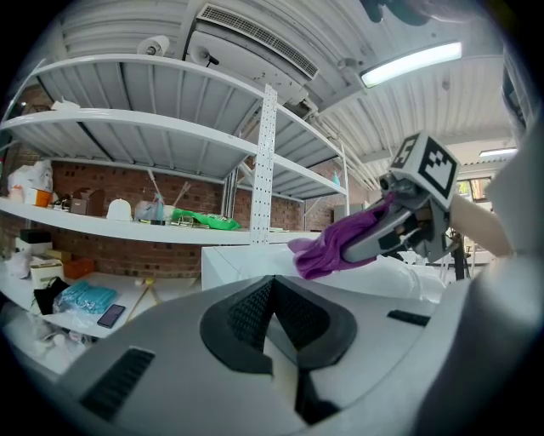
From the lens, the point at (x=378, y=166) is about 3015 mm away.
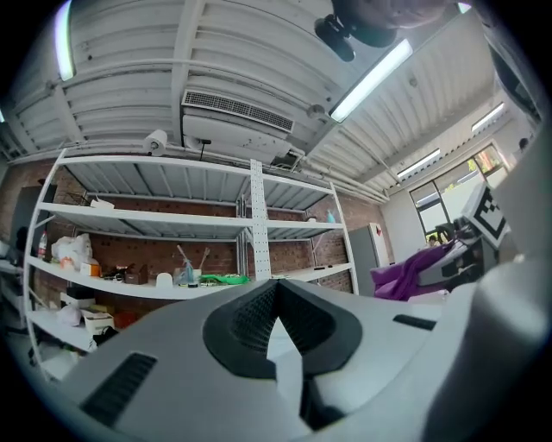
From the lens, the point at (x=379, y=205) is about 4124 mm away.
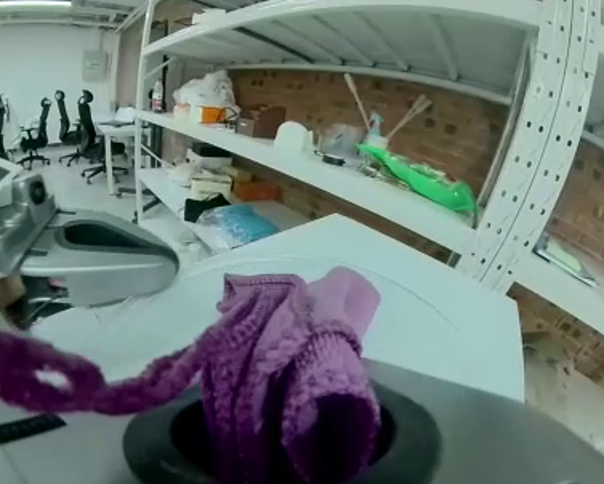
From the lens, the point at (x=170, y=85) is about 1922 mm away.
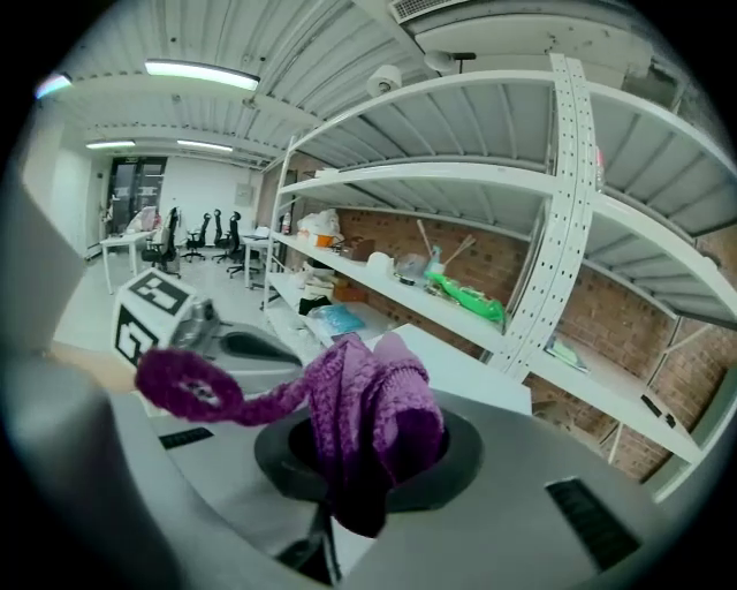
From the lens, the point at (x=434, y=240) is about 1143 mm away.
